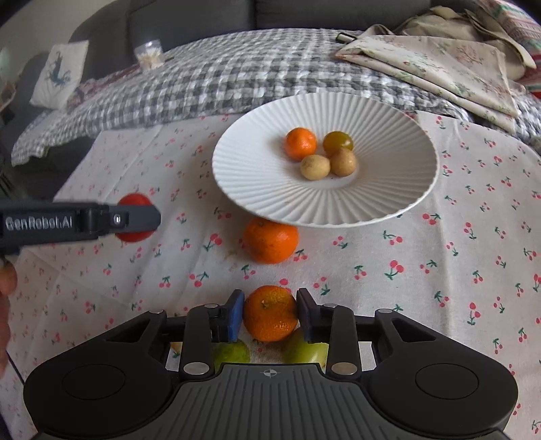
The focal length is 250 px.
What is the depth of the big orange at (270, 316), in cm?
13.8
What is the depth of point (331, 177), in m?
0.240
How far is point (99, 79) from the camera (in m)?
0.771
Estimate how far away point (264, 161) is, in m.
0.251
